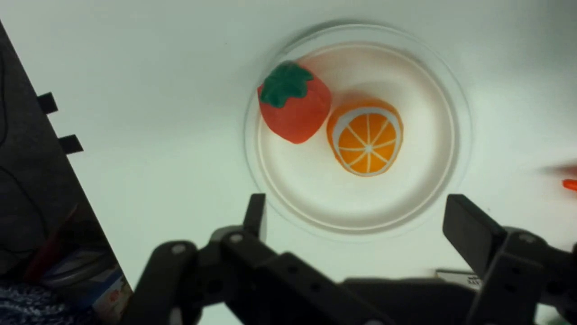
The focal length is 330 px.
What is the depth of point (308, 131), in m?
0.237
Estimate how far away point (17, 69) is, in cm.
121.8
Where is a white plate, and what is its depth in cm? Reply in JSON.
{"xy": [428, 140], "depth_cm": 26.1}
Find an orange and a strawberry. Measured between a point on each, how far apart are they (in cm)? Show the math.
Orange: at (368, 145), depth ≈ 22.7 cm
Strawberry: at (297, 111), depth ≈ 22.8 cm
Offset across the image ≈ 5.4 cm
Depth offset = 22.8 − 22.7 = 0.1 cm
Distance = √(offset across the image² + depth offset²) = √(5.4² + 0.1²) = 5.4 cm
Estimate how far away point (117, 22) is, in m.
0.280
